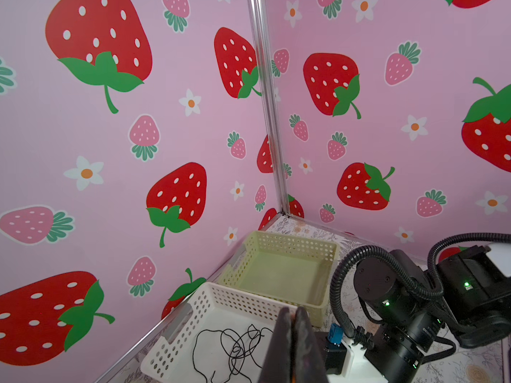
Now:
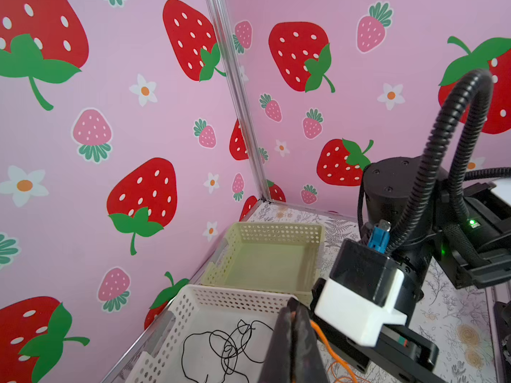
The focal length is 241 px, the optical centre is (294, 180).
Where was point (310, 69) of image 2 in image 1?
[338, 96]
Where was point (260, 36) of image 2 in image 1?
[296, 63]
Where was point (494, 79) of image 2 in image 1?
out of view
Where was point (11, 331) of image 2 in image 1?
[56, 298]
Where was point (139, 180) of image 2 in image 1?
[175, 181]
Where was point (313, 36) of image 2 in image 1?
[344, 67]
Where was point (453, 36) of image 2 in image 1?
[478, 77]
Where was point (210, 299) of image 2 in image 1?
[226, 299]
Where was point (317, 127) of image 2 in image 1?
[341, 149]
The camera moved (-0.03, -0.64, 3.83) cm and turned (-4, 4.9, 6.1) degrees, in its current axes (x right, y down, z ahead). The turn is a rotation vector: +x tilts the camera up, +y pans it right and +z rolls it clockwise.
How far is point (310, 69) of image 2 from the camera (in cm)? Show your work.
Same point in image 1: (338, 96)
Lens distortion: small, but non-square pixels can throw off triangulation
Depth by eye ≈ 65.6 cm
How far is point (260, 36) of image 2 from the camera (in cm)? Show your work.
Same point in image 1: (296, 63)
Lens distortion: small, but non-square pixels can throw off triangulation
Depth by eye ≈ 67.2 cm
